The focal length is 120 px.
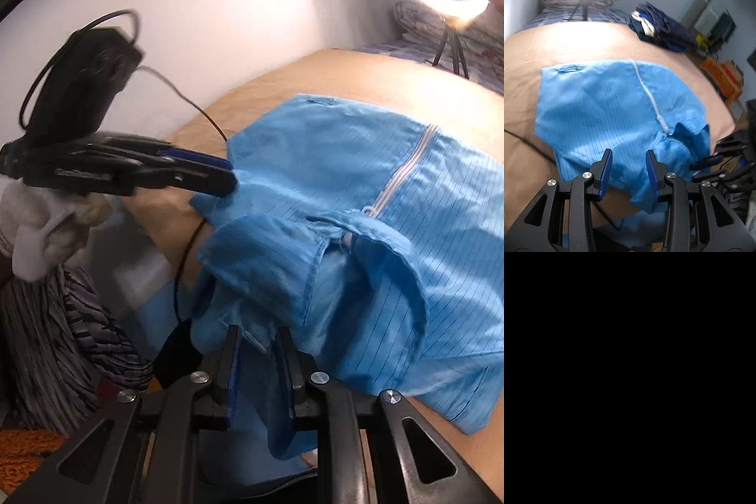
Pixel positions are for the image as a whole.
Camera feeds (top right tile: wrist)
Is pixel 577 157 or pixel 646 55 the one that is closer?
pixel 577 157

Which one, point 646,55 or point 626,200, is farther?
point 646,55

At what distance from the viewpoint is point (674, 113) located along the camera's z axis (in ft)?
0.742

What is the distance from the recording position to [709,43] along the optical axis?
1.604 metres

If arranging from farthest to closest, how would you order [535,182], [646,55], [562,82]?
[646,55]
[562,82]
[535,182]

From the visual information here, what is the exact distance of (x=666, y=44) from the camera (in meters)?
0.455

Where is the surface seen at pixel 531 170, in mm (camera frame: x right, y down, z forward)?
(-150, 69, 125)

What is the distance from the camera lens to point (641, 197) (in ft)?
0.460

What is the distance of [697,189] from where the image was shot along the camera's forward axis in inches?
2.55

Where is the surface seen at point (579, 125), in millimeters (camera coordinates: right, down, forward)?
(-70, -1, 154)

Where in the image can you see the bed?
(511,97)

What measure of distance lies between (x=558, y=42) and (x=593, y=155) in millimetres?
398

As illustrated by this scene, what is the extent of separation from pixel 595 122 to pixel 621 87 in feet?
0.272

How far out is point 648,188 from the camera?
0.142 metres

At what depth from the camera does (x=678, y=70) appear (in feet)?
1.362

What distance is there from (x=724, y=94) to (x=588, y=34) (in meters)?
1.737

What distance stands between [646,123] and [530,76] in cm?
28.0

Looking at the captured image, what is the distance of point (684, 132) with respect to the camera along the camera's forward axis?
17.6cm
